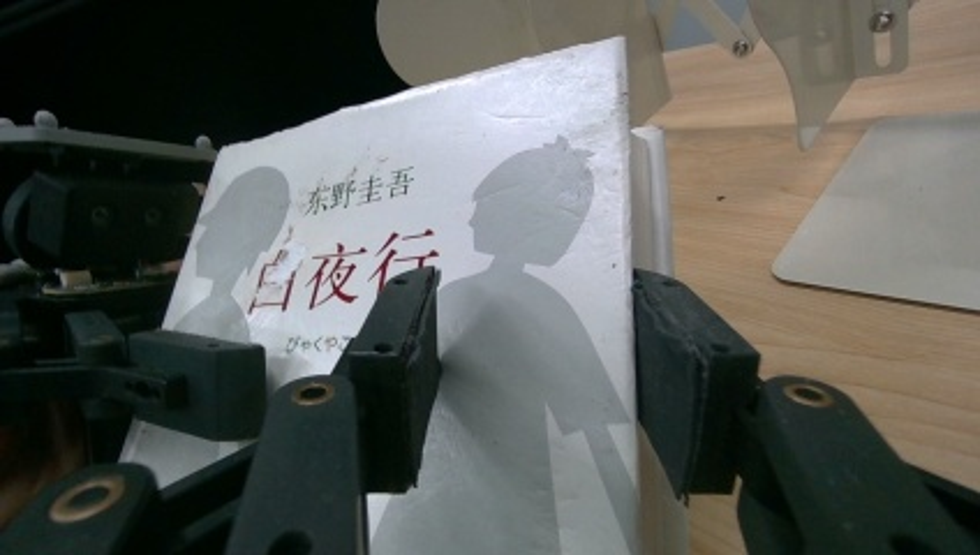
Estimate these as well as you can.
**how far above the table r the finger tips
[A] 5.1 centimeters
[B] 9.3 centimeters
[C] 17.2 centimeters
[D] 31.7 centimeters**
B

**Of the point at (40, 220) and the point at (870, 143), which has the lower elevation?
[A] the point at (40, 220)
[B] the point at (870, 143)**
B

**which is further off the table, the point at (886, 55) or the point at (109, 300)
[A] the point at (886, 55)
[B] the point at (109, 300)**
B

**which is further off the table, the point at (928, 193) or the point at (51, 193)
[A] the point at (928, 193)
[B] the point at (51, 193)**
B

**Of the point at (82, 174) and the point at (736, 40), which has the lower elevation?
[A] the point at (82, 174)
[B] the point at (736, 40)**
B

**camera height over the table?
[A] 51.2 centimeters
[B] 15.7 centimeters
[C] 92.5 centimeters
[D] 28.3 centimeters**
B

